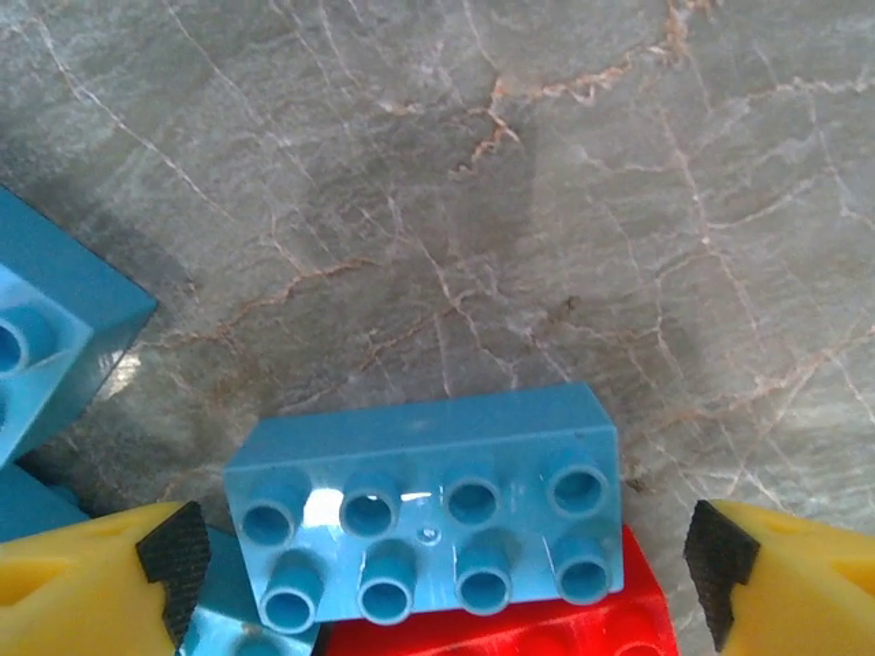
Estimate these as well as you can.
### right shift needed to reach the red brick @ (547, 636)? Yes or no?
Yes

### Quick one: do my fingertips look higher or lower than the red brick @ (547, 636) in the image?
Higher

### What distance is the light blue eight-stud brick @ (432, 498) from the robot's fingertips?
0.009 m

